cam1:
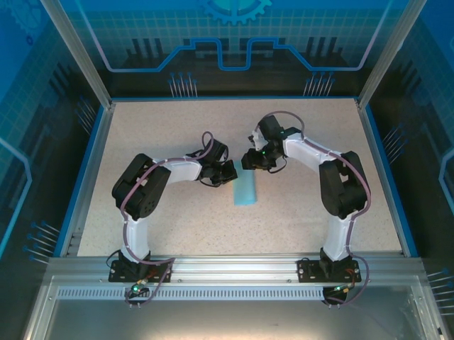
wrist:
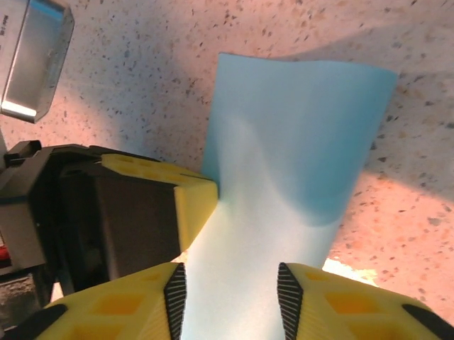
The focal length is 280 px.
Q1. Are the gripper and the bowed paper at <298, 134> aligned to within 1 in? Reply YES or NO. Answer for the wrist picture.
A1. NO.

